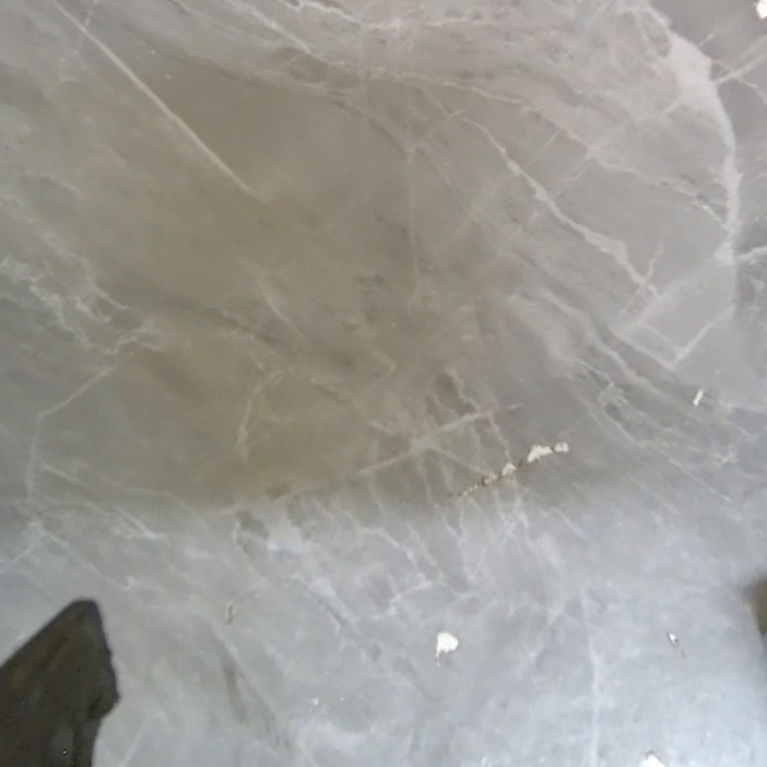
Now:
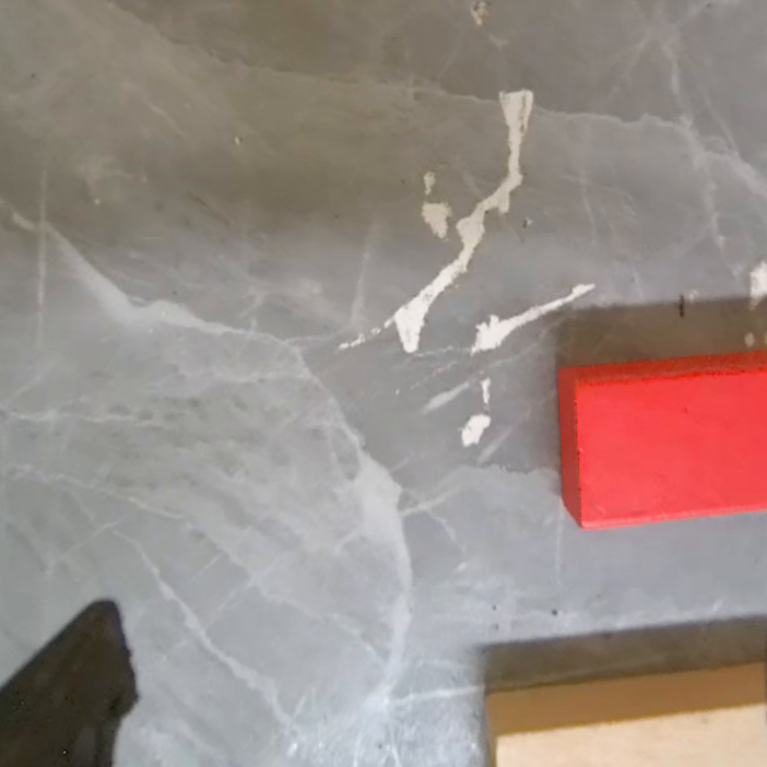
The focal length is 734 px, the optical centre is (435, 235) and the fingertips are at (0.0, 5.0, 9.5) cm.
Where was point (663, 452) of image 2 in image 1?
out of view
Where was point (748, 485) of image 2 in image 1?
out of view
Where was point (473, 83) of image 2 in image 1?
out of view
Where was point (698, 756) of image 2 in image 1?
out of view
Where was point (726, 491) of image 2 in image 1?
out of view
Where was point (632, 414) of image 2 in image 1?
out of view
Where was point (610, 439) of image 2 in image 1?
out of view
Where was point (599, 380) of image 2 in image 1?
out of view
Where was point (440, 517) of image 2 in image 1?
[751, 83]
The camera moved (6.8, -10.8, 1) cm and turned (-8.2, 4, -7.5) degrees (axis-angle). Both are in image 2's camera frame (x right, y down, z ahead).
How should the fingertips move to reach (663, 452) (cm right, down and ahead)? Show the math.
In image 1: out of view, so can't triangulate
Depth ≈ 15.5 cm
Right of the camera ≈ 4.8 cm
Down from the camera ≈ 4.3 cm
From the fingertips = (right, down, depth) - fingertips = (4.8, 4.3, 15.5) - (0.0, 5.0, 9.5) = (4.8, -0.7, 6.0) cm
If I closed now, would that point be between the fingertips? no
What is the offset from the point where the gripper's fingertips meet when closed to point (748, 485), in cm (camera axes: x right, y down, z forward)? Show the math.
In image 1: out of view, so can't triangulate
Depth ≈ 15.7 cm
Right of the camera ≈ 6.7 cm
Down from the camera ≈ 5.0 cm
From the fingertips = (right, down, depth) - fingertips = (6.7, 5.0, 15.7) - (0.0, 5.0, 9.5) = (6.7, 0.0, 6.2) cm
If I closed now, would that point be between the fingertips? no
